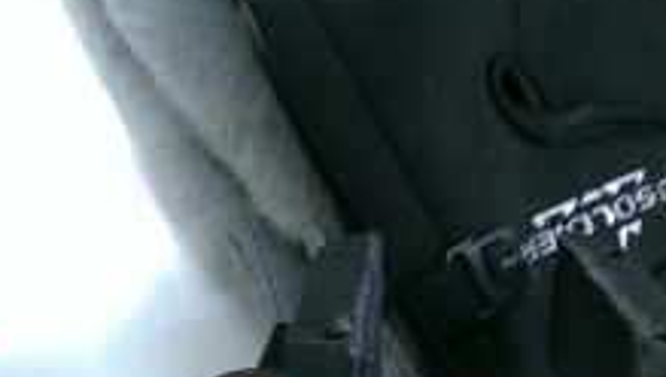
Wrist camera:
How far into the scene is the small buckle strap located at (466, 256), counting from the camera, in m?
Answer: roughly 0.114 m
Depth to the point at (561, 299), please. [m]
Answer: roughly 0.104 m
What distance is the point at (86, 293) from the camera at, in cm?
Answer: roughly 18.8 cm
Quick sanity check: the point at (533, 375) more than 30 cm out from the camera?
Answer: no
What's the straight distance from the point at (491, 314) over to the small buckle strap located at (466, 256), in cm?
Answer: roughly 1.1 cm
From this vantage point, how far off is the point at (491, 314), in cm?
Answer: roughly 11.2 cm
